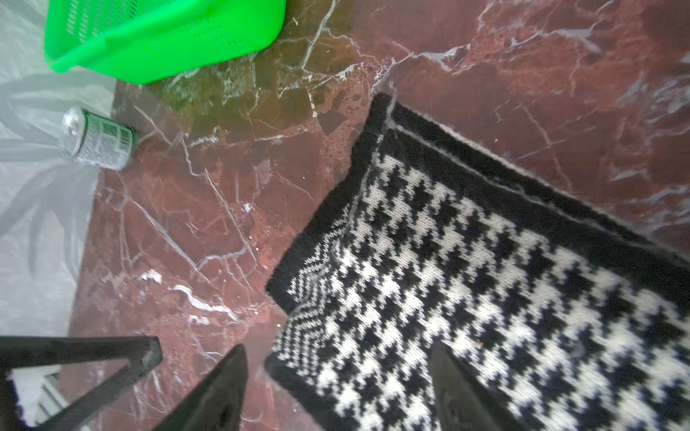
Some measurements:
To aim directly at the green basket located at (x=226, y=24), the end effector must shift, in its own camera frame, up.
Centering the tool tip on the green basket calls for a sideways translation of 11 cm left.
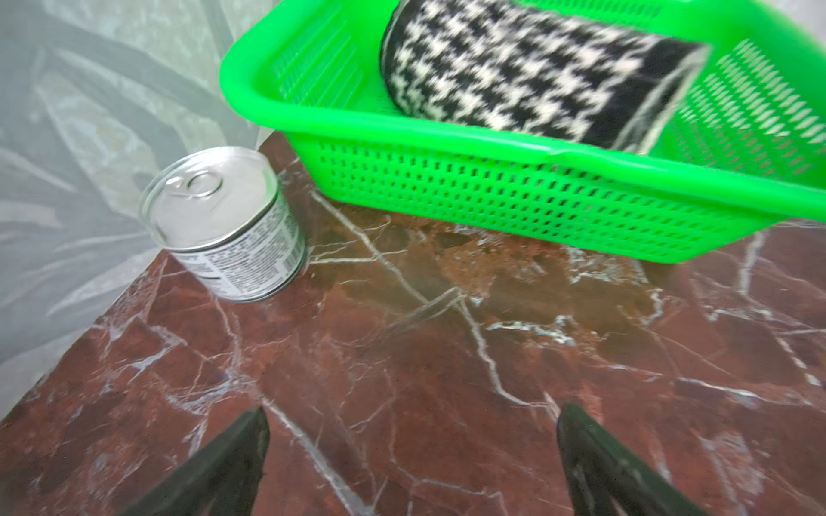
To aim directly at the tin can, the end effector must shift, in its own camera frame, up.
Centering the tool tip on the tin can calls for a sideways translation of 11 cm left.
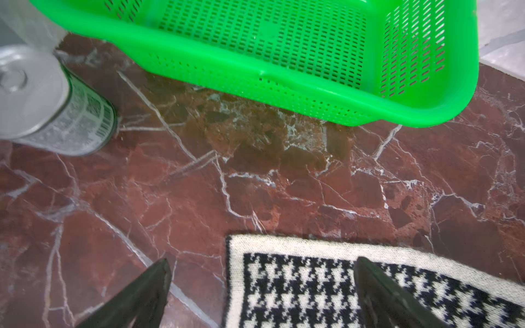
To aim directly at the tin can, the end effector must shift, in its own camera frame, up.
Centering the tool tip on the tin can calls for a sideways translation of 17 cm left.
